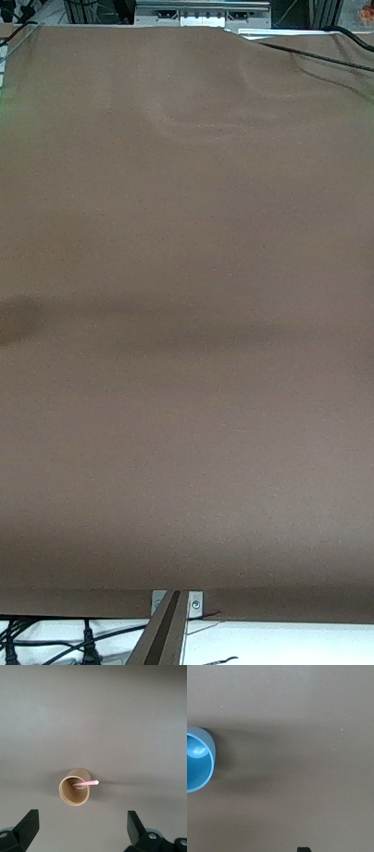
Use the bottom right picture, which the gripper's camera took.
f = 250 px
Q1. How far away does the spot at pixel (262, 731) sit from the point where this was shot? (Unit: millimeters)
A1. 400

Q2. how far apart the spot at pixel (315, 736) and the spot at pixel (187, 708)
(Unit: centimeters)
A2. 20.9

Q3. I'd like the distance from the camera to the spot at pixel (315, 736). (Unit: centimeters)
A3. 41.5

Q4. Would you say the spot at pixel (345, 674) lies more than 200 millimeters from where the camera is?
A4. Yes

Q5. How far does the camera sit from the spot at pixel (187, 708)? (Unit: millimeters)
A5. 371

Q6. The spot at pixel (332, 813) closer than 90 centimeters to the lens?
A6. Yes

